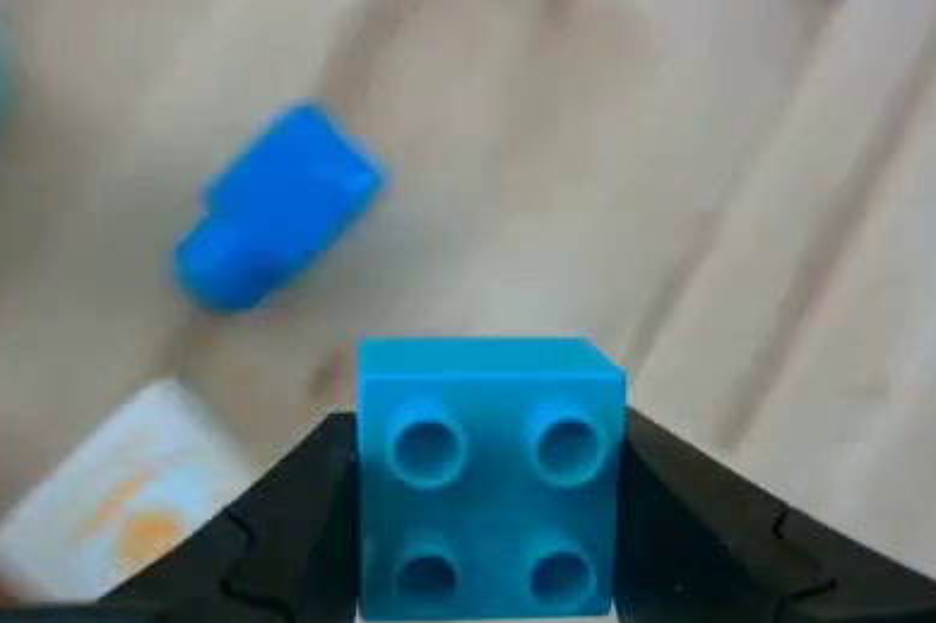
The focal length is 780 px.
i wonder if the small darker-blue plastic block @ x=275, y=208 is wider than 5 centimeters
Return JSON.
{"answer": false}
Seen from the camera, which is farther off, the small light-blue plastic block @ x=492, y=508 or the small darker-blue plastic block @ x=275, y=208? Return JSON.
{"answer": "small darker-blue plastic block"}
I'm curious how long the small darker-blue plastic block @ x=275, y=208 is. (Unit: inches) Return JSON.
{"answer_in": 2.4}
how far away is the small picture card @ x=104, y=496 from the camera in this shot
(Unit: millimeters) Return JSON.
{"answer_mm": 215}
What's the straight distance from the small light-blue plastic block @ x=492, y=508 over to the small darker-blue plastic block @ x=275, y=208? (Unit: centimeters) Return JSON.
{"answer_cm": 13.7}
